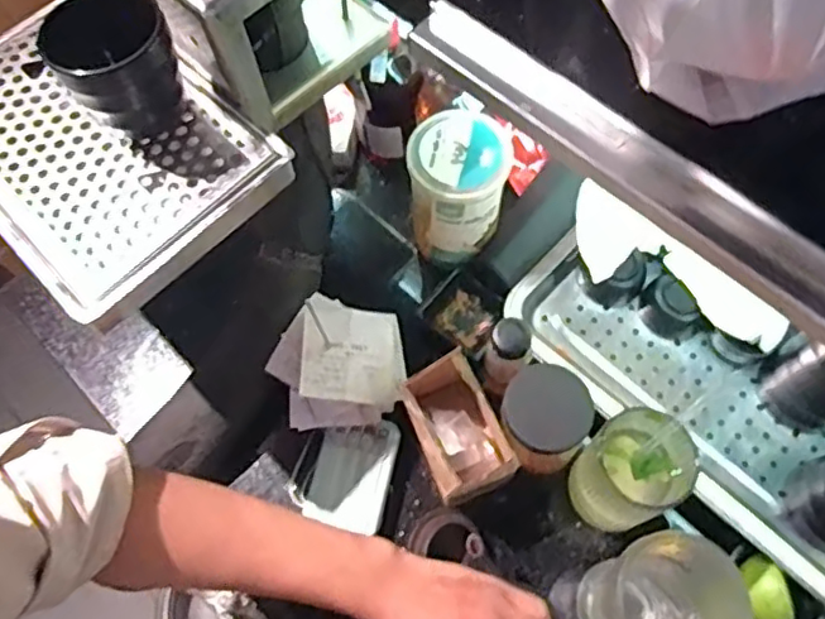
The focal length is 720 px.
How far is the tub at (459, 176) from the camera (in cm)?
67.2
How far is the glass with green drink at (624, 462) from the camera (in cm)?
55.7
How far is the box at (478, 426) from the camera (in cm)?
61.3
